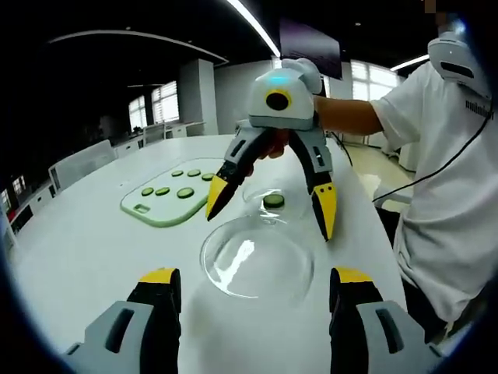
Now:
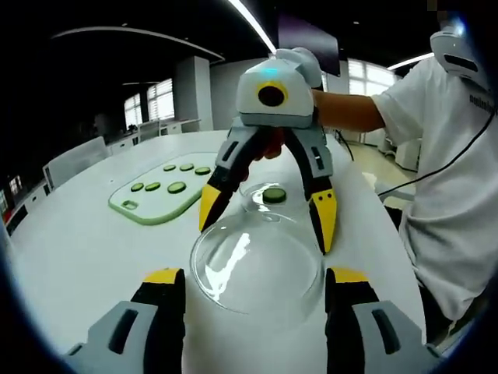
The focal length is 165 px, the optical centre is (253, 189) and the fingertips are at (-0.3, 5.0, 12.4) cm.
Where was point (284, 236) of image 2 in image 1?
[283, 238]
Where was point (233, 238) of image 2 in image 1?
[237, 239]
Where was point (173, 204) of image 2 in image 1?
[183, 208]
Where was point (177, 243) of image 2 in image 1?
[185, 244]
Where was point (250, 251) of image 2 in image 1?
[254, 251]
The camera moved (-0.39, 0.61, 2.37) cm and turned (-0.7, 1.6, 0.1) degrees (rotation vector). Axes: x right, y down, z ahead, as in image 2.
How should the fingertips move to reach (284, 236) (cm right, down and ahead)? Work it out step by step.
Match in image 1: (283, 238)
Lens distortion: small
Corrected for the turn = (283, 238) rotated by (0.7, -1.6, -0.1) degrees = (278, 236)
Disparity in x = 278 - 284 = -6 px, too small to triangulate
Depth ≈ 15.7 cm
Right of the camera = (x - centre x) · depth / focal length = (284 - 253) · 15.7 / 165 = 2.9 cm
Down from the camera = (y - centre y) · depth / focal length = (236 - 189) · 15.7 / 165 = 4.5 cm
From the fingertips = (right, down, depth) - fingertips = (2.9, 4.5, 15.7) - (-0.3, 5.0, 12.4) = (3.2, -0.5, 3.3) cm
Is that point where the fingertips would close? no
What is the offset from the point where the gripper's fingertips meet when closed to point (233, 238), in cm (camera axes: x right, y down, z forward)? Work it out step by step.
Match in image 1: (237, 239)
Lens distortion: small
Corrected for the turn = (237, 239) rotated by (0.7, -1.6, -0.1) degrees = (232, 237)
Disparity in x = 232 - 233 = -1 px, too small to triangulate
Depth ≈ 15.6 cm
Right of the camera ≈ -2.0 cm
Down from the camera ≈ 4.8 cm
From the fingertips = (right, down, depth) - fingertips = (-2.0, 4.8, 15.6) - (-0.3, 5.0, 12.4) = (-1.7, -0.2, 3.2) cm
Is that point where the fingertips would close? no
